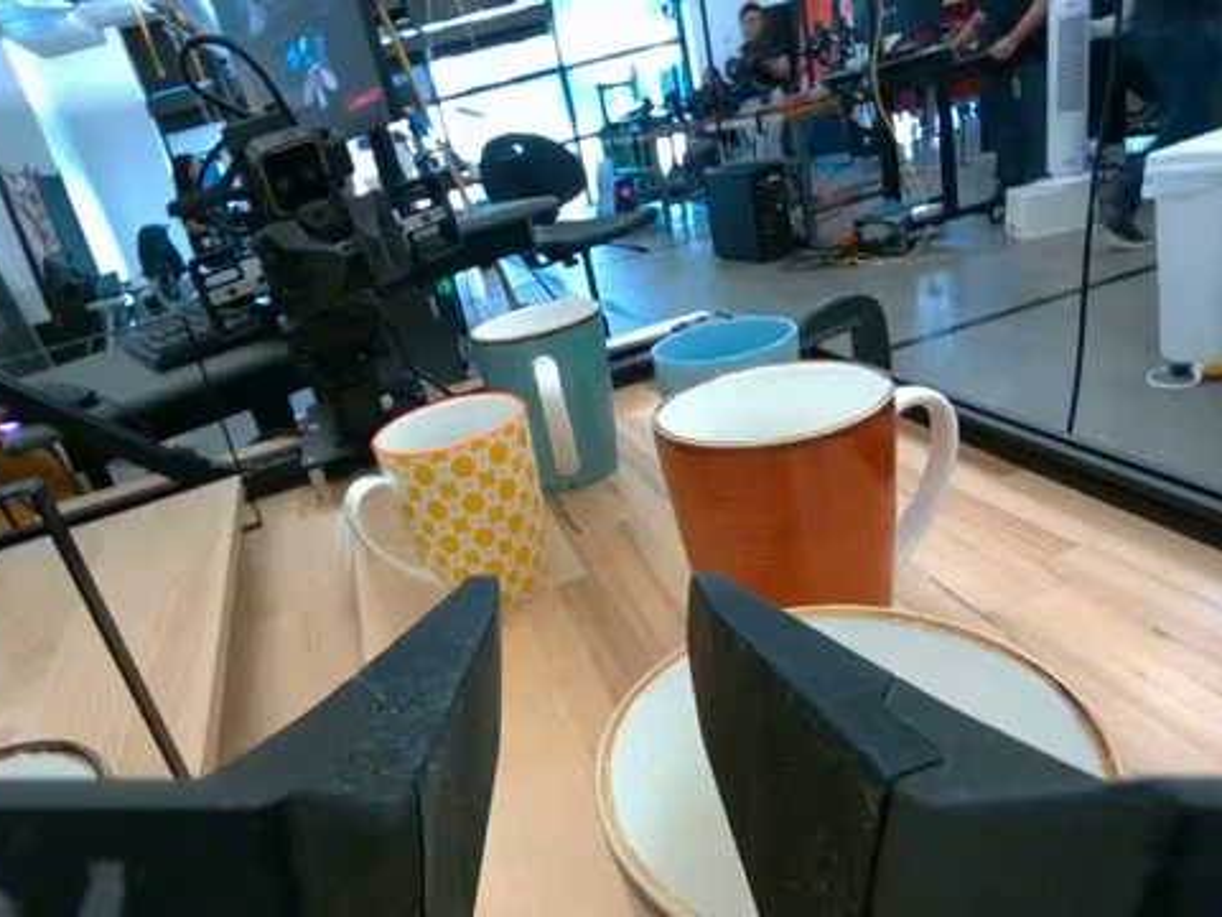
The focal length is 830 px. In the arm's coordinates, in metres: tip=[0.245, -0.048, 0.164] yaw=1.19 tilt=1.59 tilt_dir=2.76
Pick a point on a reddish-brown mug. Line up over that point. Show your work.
Reddish-brown mug: at (777, 431)
Where the gripper would land: below the image
Error right in the image ≈ 0.069 m
Error up in the image ≈ 0.198 m
Image right, in the arm's axes = (cos(yaw), sin(yaw)) = (cos(1.19), sin(1.19)) = (0.372, 0.928)
Image up, in the arm's axes = (-sin(yaw), cos(yaw)) = (-0.928, 0.372)
Move = error right × image right + error up × image up = 0.069 × (0.372, 0.928) + 0.198 × (-0.928, 0.372) = (-0.158, 0.138) m
Goal = tip + move = (0.245, -0.048) + (-0.158, 0.138) = (0.087, 0.090) m
Distance to move = √((-0.158)² + 0.138²) = 0.210 m
Already lined up (within 0.02 m)? 0.210 ≥ 0.02, so no
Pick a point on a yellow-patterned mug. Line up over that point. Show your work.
Yellow-patterned mug: at (456, 447)
Where the gripper would land: below the image
Error right in the image ≈ -0.066 m
Error up in the image ≈ 0.298 m
Image right, in the arm's axes = (cos(yaw), sin(yaw)) = (cos(1.19), sin(1.19)) = (0.372, 0.928)
Image up, in the arm's axes = (-sin(yaw), cos(yaw)) = (-0.928, 0.372)
Move = error right × image right + error up × image up = -0.066 × (0.372, 0.928) + 0.298 × (-0.928, 0.372) = (-0.301, 0.050) m
Goal = tip + move = (0.245, -0.048) + (-0.301, 0.050) = (-0.056, 0.002) m
Distance to move = √((-0.301)² + 0.050²) = 0.305 m
Already lined up (within 0.02 m)? 0.305 ≥ 0.02, so no
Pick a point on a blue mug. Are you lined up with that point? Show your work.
Blue mug: at (540, 345)
Where the gripper would land: below the image
Error right in the image ≈ -0.019 m
Error up in the image ≈ 0.444 m
Image right, in the arm's axes = (cos(yaw), sin(yaw)) = (cos(1.19), sin(1.19)) = (0.372, 0.928)
Image up, in the arm's axes = (-sin(yaw), cos(yaw)) = (-0.928, 0.372)
Move = error right × image right + error up × image up = -0.019 × (0.372, 0.928) + 0.444 × (-0.928, 0.372) = (-0.419, 0.148) m
Goal = tip + move = (0.245, -0.048) + (-0.419, 0.148) = (-0.174, 0.100) m
Distance to move = √((-0.419)² + 0.148²) = 0.444 m
Lined up (within 0.02 m)? 0.444 ≥ 0.02, so no
